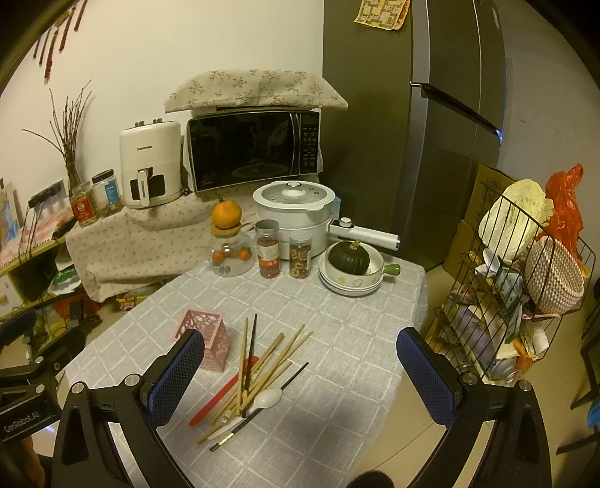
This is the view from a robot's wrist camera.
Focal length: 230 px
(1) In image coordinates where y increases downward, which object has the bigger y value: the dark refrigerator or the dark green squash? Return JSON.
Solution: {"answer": "the dark green squash"}
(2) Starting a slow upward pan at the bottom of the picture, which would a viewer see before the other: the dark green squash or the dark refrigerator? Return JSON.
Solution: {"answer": "the dark green squash"}
